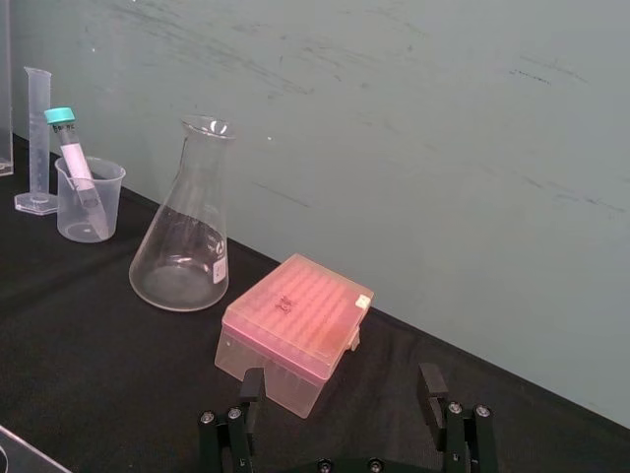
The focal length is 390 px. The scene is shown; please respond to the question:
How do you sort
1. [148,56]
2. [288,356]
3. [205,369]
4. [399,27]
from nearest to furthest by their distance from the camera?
[288,356] → [205,369] → [399,27] → [148,56]

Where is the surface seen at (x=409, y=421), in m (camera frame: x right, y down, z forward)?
(0.071, 0.141, 0.305)

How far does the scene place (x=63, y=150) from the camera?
1.115 ft

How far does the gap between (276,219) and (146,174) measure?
30.0 centimetres

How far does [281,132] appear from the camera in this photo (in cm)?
66.8

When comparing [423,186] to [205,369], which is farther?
[423,186]

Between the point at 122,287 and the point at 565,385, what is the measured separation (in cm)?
69.6

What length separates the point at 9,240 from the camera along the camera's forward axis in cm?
33.4

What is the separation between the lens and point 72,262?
33.7 cm

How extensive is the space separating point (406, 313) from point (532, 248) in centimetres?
23.4

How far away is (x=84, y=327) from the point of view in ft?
0.925

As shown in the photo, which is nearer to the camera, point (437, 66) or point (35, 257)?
point (35, 257)

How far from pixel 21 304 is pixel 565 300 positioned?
686 mm

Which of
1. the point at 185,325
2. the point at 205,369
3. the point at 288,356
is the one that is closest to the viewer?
the point at 288,356

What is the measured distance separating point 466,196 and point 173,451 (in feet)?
1.725

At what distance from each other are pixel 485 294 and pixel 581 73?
0.344 m

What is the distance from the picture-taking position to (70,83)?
0.785 meters

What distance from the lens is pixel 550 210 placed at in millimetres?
568

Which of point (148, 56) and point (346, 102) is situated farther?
point (148, 56)

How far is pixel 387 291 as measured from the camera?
0.699 meters

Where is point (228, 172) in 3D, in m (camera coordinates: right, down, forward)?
(-0.170, -0.131, 0.729)

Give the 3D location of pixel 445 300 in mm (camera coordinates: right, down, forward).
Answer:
(218, 99, 668)

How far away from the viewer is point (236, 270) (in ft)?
1.328
